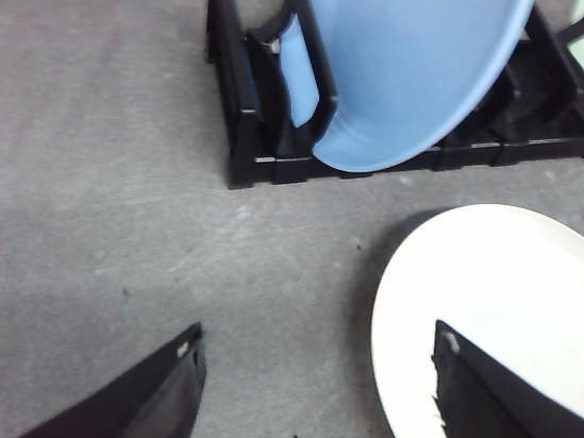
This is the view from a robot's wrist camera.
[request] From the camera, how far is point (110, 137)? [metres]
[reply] 0.323 metres
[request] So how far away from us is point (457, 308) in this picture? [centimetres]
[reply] 31.4 centimetres
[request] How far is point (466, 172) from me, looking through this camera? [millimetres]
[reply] 371 millimetres
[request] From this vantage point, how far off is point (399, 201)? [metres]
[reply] 0.348 metres
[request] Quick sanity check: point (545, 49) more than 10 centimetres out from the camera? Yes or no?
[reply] yes
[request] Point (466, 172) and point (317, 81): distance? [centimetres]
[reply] 15.2 centimetres
